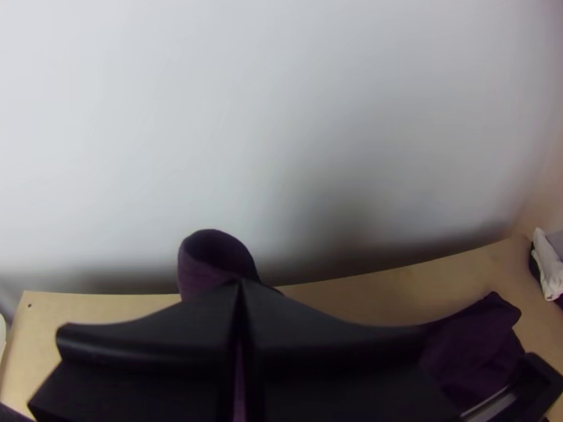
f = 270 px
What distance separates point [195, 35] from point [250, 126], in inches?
My estimate is 5.3 inches.
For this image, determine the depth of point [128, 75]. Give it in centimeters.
I'd say 25.1 centimeters.
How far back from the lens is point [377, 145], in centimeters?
About 39.2 centimeters.
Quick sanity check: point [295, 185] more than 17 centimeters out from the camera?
Yes.
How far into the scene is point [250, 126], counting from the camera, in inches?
Roughly 13.0 inches from the viewpoint.
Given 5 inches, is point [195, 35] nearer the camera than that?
No.
